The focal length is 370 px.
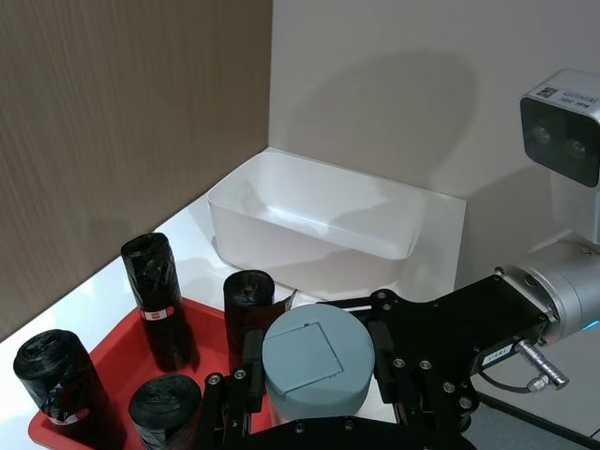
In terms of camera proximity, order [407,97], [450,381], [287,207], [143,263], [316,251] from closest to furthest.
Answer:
1. [450,381]
2. [143,263]
3. [316,251]
4. [287,207]
5. [407,97]

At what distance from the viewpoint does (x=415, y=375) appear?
0.161 meters

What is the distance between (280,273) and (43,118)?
1.135 ft

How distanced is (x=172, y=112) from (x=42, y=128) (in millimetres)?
215

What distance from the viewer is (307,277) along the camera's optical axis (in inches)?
20.29

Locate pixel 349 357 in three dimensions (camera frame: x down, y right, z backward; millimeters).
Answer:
(61, 21, -163)

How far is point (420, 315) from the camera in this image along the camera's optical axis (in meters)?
0.227

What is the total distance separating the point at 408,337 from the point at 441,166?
651 millimetres

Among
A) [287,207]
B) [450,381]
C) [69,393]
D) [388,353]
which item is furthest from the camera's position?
[287,207]

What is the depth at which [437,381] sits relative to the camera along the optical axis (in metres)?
0.155

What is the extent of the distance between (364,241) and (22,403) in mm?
512

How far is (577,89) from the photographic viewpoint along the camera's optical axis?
0.160 m

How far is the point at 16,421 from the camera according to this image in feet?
1.233

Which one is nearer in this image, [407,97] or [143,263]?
[143,263]

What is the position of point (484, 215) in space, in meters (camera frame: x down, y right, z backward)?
(-0.010, 0.400, -0.805)

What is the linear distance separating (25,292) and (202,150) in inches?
14.54

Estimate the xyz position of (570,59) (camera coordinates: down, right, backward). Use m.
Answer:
(-0.270, 0.453, -0.616)

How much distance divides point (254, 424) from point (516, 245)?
692mm

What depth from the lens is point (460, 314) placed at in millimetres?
226

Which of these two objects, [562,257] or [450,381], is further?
[562,257]

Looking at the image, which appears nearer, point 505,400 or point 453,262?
point 453,262

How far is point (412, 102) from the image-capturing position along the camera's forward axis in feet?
2.461

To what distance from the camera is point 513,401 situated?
1052 mm
